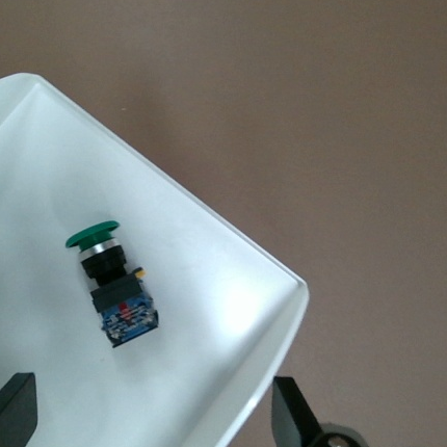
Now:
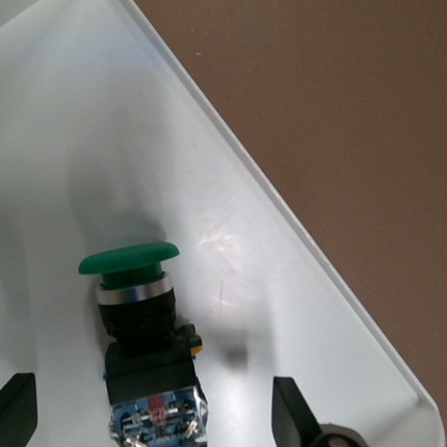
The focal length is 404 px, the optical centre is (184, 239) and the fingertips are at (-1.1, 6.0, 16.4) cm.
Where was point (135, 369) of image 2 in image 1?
[106, 290]
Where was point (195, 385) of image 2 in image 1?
[144, 292]
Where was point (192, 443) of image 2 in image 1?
[149, 326]
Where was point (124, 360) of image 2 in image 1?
[99, 287]
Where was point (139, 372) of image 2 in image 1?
[110, 292]
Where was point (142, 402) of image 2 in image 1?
[115, 308]
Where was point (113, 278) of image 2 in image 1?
[84, 245]
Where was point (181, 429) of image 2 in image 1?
[140, 319]
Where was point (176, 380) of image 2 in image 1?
[131, 292]
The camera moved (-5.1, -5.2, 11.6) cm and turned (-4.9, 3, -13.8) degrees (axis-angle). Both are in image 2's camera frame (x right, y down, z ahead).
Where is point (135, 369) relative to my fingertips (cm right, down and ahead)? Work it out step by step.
Same point in image 1: (106, 290)
Lens distortion: small
Corrected for the turn = (106, 290) rotated by (4.9, -3, 13.8) degrees = (79, 233)
Disparity in y = 233 − 369 = -136 px
Pixels from centre = 233 − 239 = -6 px
Depth = (focal length × move down − pixels from centre × move ahead) ÷ disparity = (404 × (-5.2) − (-6) × 11.6) ÷ (-136) = (-2100.8 − (-69.6)) ÷ (-136) = -2031.2 ÷ (-136) = 14.9 cm
Right of the camera = (x − centre x) × depth ÷ focal length = (135 − 184) × 14.9 ÷ 404 = -1.8 cm
Down from the camera = (y − centre y) × depth ÷ focal length = (369 − 239) × 14.9 ÷ 404 = 4.8 cm
From the fingertips = (right, down, depth) − fingertips = (-1.8, 4.8, 14.9) − (-1.1, 6.0, 16.4) = (-0.7, -1.2, -1.5) cm
Would the fingertips close on that exact spot? maybe
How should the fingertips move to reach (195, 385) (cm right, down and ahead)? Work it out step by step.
Same point in image 1: (144, 292)
Lens distortion: small
Corrected for the turn = (144, 292) rotated by (4.9, -3, 13.8) degrees = (116, 244)
Disparity in y = 244 − 385 = -141 px
Pixels from centre = 244 − 239 = 5 px
Depth = (focal length × move down − pixels from centre × move ahead) ÷ disparity = (404 × (-5.2) − 5 × 11.6) ÷ (-141) = (-2100.8 − 58) ÷ (-141) = -2158.8 ÷ (-141) = 15.3 cm
Right of the camera = (x − centre x) × depth ÷ focal length = (195 − 184) × 15.3 ÷ 404 = 0.4 cm
Down from the camera = (y − centre y) × depth ÷ focal length = (385 − 239) × 15.3 ÷ 404 = 5.5 cm
From the fingertips = (right, down, depth) − fingertips = (0.4, 5.5, 15.3) − (-1.1, 6.0, 16.4) = (1.5, -0.5, -1.1) cm
Would the fingertips close on that exact spot? yes
